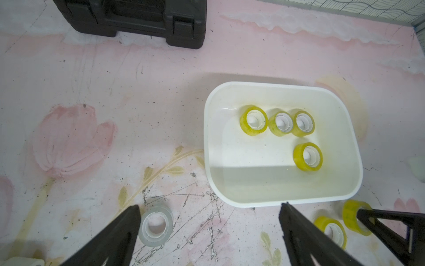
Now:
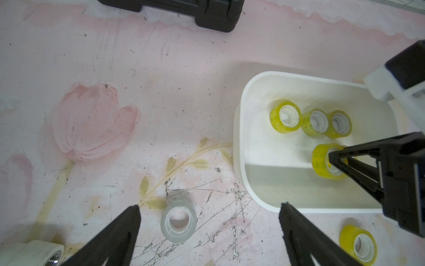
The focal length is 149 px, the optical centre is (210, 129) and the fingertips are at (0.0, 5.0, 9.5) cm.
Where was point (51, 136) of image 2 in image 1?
[32, 156]
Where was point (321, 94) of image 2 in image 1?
[283, 98]
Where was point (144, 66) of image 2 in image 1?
[120, 85]
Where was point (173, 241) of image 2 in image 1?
[152, 246]
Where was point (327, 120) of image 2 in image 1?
[291, 120]
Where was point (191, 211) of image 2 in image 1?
[167, 216]
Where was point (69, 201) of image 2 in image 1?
[49, 216]
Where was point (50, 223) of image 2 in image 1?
[31, 240]
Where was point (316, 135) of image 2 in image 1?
[283, 135]
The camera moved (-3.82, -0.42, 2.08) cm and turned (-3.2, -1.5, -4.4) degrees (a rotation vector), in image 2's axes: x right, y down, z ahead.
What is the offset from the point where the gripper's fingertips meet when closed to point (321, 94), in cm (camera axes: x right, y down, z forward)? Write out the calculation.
In image 1: (283, 98)
Lens distortion: small
With the camera's turn undone = (283, 98) rotated by (3.2, 1.5, 4.4) degrees = (291, 95)
Parallax in x = 291 - 321 = -30 px
Pixels from centre = 291 - 210 = 81 px
Depth = (focal length × move right - pixels from centre × move ahead) / parallax = (149 × (-3.82) - 81 × 2.08) / (-30) = (-569.18 - 168.48) / (-30) = -737.66 / (-30) = 24.6 cm
Right of the camera ≈ 18.4 cm
Down from the camera ≈ -5.4 cm
Offset = (right, down, depth) - fingertips = (18.4, -5.4, 24.6) - (0.0, 5.0, 9.5) = (18.4, -10.4, 15.1) cm
Between the fingers? no
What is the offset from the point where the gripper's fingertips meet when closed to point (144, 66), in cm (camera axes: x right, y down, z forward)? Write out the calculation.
In image 1: (120, 85)
Lens distortion: small
With the camera's turn undone = (120, 85) rotated by (3.2, 1.5, 4.4) degrees = (128, 70)
Parallax in x = 128 - 144 = -16 px
Pixels from centre = 128 - 210 = -82 px
Depth = (focal length × move right - pixels from centre × move ahead) / parallax = (149 × (-3.82) - (-82) × 2.08) / (-16) = (-569.18 - (-170.56)) / (-16) = -398.62 / (-16) = 24.9 cm
Right of the camera ≈ -10.9 cm
Down from the camera ≈ -9.8 cm
Offset = (right, down, depth) - fingertips = (-10.9, -9.8, 24.9) - (0.0, 5.0, 9.5) = (-10.9, -14.8, 15.4) cm
Between the fingers? no
